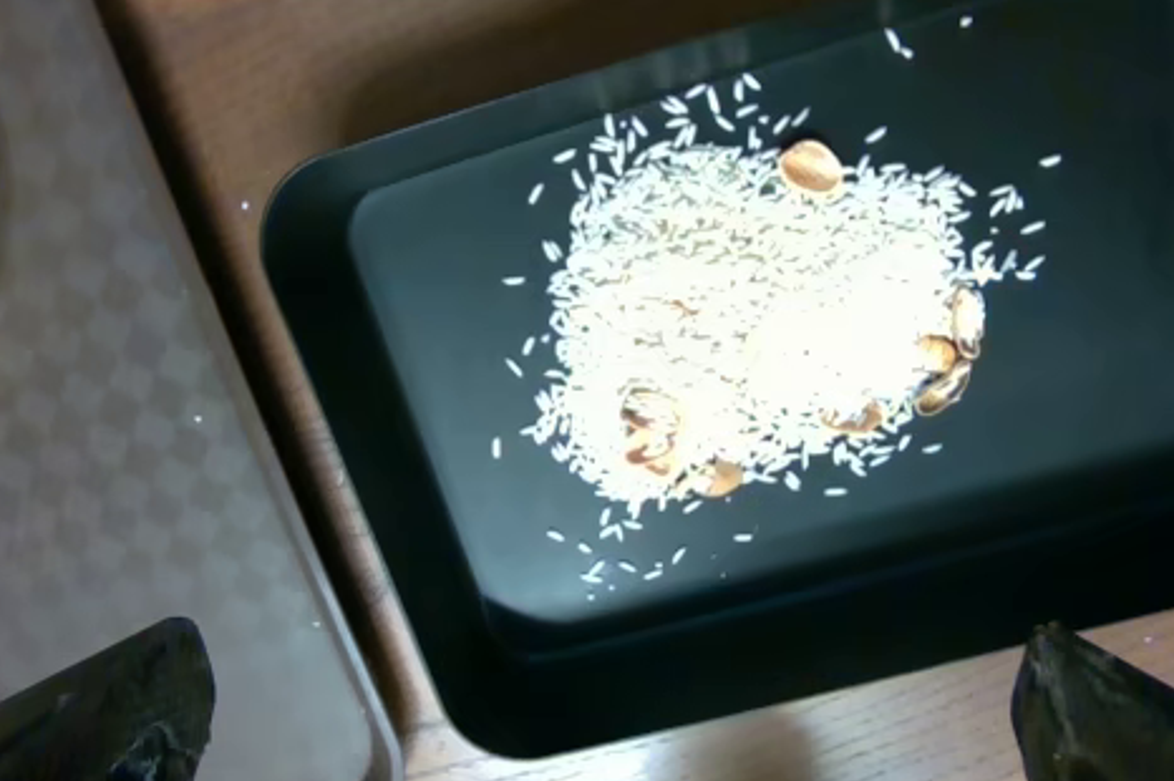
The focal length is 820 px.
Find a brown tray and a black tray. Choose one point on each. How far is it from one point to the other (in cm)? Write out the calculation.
Brown tray: at (64, 512), depth ≈ 27.3 cm
Black tray: at (1150, 479), depth ≈ 26.0 cm
Gap in the image plane ≈ 35.7 cm
Depth gap = 27.3 - 26.0 = 1.3 cm
Distance = √(gap in the image plane² + depth gap²) = √(35.7² + 1.3²) = 35.7 cm
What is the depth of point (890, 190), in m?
0.237
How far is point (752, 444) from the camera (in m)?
0.259
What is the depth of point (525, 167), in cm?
23.9
